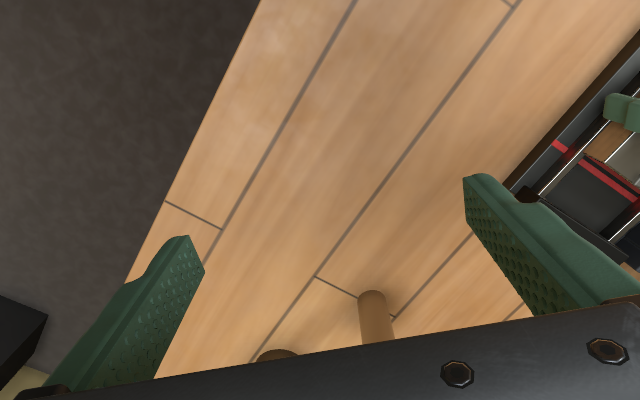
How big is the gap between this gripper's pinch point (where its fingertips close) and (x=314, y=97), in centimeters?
23.0

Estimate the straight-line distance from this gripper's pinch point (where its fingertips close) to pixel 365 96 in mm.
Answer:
234

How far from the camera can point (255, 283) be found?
44.9 centimetres

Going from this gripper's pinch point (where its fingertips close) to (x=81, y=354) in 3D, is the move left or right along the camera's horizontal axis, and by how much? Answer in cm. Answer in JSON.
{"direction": "left", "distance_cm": 6.5}

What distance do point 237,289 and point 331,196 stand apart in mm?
168

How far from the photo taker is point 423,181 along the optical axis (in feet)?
1.28

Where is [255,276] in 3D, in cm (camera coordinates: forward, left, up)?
(44.4, 7.7, -9.1)

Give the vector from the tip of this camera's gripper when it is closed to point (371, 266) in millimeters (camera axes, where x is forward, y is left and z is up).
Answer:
(285, -58, -67)

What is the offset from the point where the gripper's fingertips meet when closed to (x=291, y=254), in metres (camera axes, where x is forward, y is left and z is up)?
(0.279, 0.035, -0.052)

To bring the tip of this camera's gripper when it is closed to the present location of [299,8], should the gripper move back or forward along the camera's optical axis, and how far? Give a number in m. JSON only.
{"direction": "forward", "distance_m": 0.171}

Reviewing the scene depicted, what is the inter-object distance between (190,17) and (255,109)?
0.85m

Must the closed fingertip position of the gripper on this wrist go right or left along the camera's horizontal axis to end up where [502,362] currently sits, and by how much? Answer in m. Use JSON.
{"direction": "right", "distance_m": 0.024}

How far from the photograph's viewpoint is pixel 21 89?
1119mm

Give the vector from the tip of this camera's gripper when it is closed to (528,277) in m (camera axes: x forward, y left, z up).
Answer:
(-0.053, -0.053, -0.009)

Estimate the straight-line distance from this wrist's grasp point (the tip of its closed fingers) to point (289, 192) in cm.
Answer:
24.8

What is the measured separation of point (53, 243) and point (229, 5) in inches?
41.28

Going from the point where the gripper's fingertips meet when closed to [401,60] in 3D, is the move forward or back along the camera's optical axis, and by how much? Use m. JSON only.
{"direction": "forward", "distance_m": 0.188}

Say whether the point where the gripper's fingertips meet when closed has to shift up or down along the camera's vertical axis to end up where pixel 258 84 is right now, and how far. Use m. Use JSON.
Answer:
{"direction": "up", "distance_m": 0.120}

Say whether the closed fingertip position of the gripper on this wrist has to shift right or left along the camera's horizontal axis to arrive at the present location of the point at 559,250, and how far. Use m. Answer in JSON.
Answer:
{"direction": "right", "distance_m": 0.056}

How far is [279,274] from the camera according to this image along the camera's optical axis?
1.453 ft
